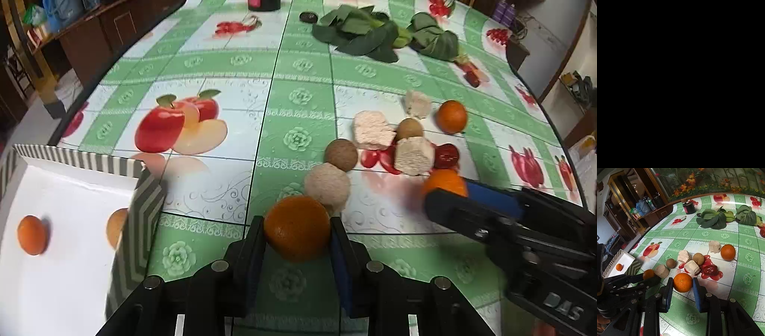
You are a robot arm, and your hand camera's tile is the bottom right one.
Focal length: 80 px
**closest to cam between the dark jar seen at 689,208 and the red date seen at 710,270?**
The red date, I think.

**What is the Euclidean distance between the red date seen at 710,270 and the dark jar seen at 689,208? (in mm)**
~348 mm

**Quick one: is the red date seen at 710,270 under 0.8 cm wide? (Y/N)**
N.

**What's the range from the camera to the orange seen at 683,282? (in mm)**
Roughly 110 mm.

